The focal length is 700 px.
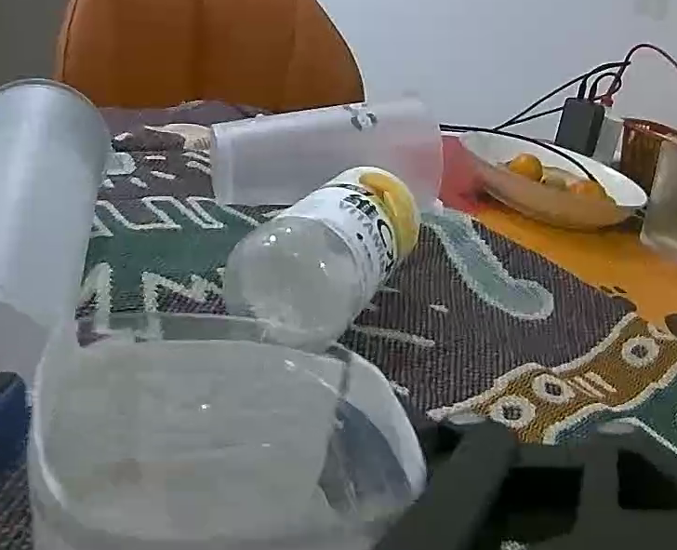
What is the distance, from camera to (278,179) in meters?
0.47

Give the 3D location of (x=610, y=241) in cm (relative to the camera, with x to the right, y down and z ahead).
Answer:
(25.9, -2.7, 61.7)

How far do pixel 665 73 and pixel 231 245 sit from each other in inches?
29.58

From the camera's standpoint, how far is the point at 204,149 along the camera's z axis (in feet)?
1.77

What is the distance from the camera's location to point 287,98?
3.270 feet

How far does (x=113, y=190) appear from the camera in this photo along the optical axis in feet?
1.46

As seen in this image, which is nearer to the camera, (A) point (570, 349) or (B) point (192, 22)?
(A) point (570, 349)

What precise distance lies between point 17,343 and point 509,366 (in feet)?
0.76

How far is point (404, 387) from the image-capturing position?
12.46 inches

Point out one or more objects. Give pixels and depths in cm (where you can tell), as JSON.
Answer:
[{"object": "bottle", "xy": [325, 250], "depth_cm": 30.1}, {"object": "clear cup", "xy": [209, 425]}]

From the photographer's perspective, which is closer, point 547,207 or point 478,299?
point 478,299

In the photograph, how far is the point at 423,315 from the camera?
1.216 ft

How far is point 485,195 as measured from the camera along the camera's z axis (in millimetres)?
654

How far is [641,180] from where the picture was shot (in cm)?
79.5

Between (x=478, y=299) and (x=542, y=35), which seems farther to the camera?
(x=542, y=35)

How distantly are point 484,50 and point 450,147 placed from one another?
16.79 inches

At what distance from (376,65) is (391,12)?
0.11 metres

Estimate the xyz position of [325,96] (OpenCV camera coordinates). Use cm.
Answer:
(-1.6, -26.0, 99.4)
